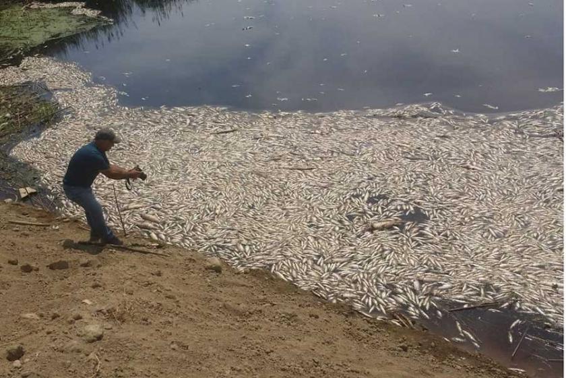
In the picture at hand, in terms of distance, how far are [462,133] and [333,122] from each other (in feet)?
9.90

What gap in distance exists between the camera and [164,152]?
11367 millimetres

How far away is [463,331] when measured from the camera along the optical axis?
21.9 feet

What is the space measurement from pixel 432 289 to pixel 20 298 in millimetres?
5538

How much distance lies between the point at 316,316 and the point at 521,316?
8.93 ft

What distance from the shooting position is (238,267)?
793cm

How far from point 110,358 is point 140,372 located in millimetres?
378

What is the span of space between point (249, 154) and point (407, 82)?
601cm

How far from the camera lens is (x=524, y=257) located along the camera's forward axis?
24.8ft

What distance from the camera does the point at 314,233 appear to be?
8.49 metres

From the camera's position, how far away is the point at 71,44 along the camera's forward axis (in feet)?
65.2

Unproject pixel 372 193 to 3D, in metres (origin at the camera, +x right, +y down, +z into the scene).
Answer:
(1.67, 0.08, 9.44)

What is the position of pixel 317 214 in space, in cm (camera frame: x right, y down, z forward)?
(60, 46, 895)

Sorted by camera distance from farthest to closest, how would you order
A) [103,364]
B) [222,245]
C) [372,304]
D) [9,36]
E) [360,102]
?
[9,36] > [360,102] > [222,245] > [372,304] > [103,364]

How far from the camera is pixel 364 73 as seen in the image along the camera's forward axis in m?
15.4

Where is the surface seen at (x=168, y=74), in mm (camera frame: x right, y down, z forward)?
(-3793, -3771, 16688)

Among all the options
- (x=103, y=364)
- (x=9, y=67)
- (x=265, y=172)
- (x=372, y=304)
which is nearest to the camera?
(x=103, y=364)

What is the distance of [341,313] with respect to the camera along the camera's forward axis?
7.00 meters

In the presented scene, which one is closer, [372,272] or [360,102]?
[372,272]

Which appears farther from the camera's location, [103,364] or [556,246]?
[556,246]

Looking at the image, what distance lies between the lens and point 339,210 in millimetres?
9039

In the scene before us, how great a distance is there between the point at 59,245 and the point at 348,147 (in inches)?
241

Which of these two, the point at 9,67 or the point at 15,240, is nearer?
the point at 15,240
